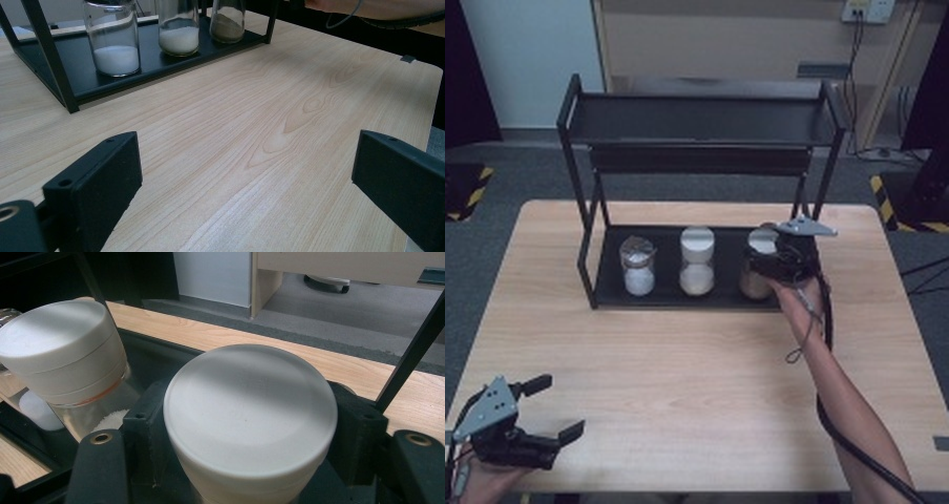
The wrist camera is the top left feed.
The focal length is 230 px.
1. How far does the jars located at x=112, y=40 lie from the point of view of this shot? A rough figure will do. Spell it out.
Twenty-nine centimetres
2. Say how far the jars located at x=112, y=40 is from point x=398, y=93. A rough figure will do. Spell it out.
Forty-eight centimetres
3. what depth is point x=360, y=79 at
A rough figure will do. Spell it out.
Forty-four centimetres
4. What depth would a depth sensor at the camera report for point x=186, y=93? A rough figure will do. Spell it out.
Thirty-three centimetres
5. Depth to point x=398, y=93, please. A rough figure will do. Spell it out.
Forty-one centimetres
